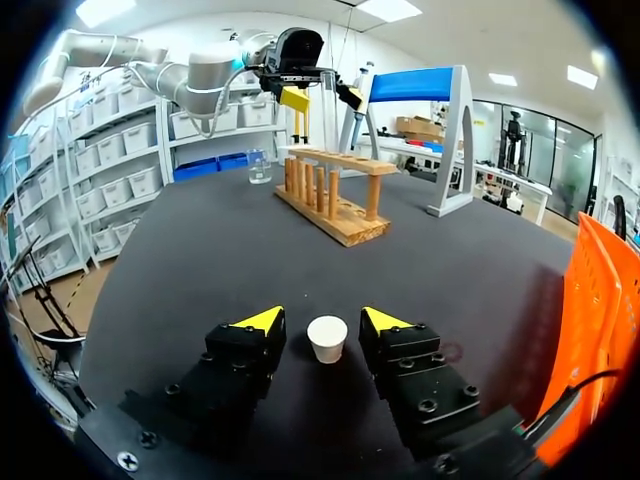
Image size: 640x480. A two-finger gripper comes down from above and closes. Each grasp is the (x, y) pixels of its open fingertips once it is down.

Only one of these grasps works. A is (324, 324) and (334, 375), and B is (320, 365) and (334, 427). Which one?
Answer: A

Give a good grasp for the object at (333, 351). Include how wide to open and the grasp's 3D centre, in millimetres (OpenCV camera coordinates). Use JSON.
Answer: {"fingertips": [[291, 348], [363, 347]], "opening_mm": 43, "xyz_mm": [2, 68, 112]}

